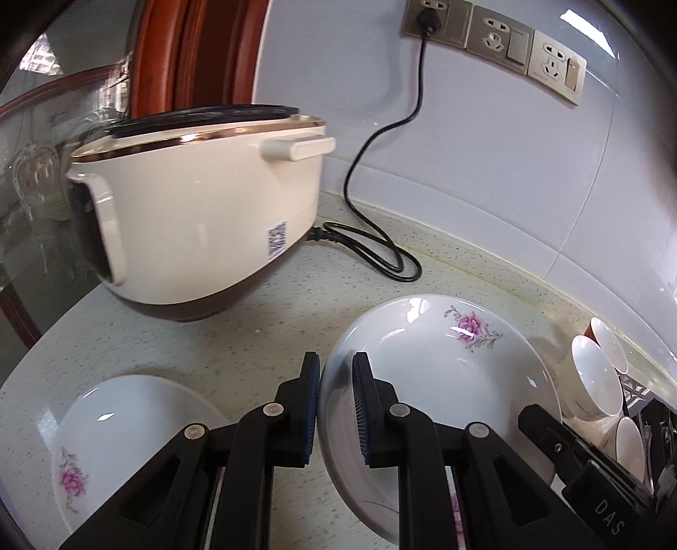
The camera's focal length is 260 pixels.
Need the camera-distance difference: the spot at <146, 298> minus the spot at <497, 391>. Report lengths in metres. Number only. 0.024
I'm trying to tell which is farther from the camera, the spot at <146, 416> or the spot at <385, 291>. spot at <385, 291>
Please tell me the depth of the flowered plate seen at <436, 358> as seen from the camera. Report lengths in metres. Number only. 0.153
How far from the camera would you say the spot at <441, 477> is in metres? Number only. 0.046
Range to the spot at <242, 225> in metres? Number only. 0.174
What's the as-the-crow-flies distance from the flowered plate seen at <436, 358> to the spot at <446, 107> in metres? Number only. 0.300
If I'm looking through this camera, how far away is the spot at <446, 107> in metres? Number only. 0.245
